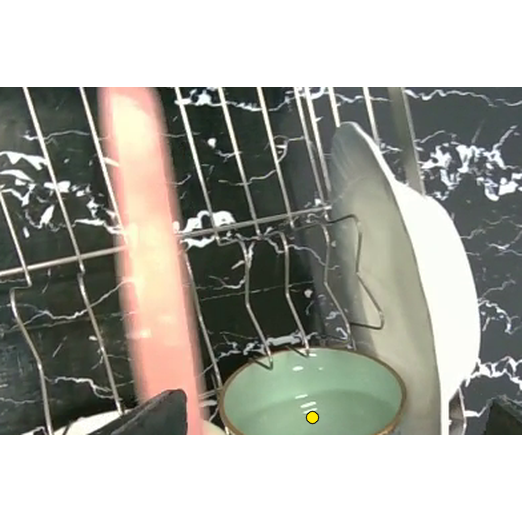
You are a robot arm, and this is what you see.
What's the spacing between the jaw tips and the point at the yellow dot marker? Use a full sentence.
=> The gap between the jaw tips and the point at the yellow dot marker is about 8.1 in.
